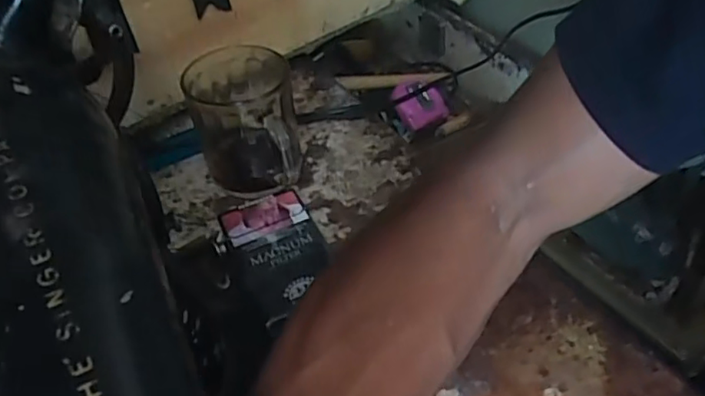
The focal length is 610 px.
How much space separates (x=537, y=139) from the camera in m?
0.274

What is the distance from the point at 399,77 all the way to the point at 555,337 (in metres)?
0.383

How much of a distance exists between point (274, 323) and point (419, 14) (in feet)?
1.493

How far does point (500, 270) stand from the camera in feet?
0.953

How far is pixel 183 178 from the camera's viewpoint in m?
0.454

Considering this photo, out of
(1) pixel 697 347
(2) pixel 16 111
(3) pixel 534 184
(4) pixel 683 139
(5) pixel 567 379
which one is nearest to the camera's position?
(2) pixel 16 111

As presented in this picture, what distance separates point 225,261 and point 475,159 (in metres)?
0.179

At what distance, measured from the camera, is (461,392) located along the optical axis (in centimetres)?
31.8

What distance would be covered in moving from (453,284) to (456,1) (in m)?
0.478

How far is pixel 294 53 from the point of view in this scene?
54.0 cm

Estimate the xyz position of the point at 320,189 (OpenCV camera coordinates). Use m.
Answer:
(-0.023, -0.006, 0.439)

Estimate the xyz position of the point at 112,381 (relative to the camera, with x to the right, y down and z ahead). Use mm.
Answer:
(-59, 45, 149)

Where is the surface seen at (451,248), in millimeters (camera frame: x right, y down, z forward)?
(44, 22, 271)

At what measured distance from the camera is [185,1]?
44.3 centimetres

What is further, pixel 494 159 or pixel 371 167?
pixel 371 167

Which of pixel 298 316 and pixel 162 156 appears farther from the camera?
pixel 162 156

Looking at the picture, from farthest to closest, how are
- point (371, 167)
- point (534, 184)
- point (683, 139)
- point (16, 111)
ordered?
point (371, 167)
point (534, 184)
point (683, 139)
point (16, 111)

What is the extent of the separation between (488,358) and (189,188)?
0.804 feet

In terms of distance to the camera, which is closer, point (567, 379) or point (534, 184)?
point (534, 184)

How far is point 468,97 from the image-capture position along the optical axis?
652 millimetres

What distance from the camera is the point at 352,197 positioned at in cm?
43.0

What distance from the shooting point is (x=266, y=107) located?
0.379 m

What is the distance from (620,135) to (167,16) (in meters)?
0.325
